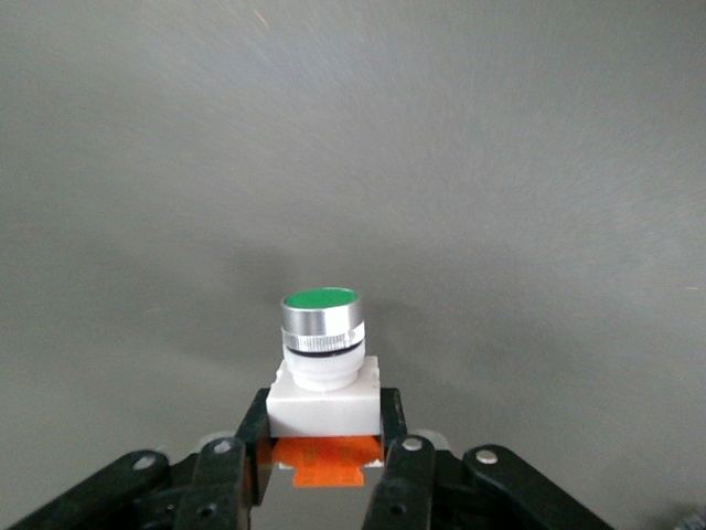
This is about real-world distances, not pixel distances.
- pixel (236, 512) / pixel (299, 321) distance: 0.06 m.
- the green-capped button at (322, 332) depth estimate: 0.14 m.
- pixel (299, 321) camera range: 0.14 m.
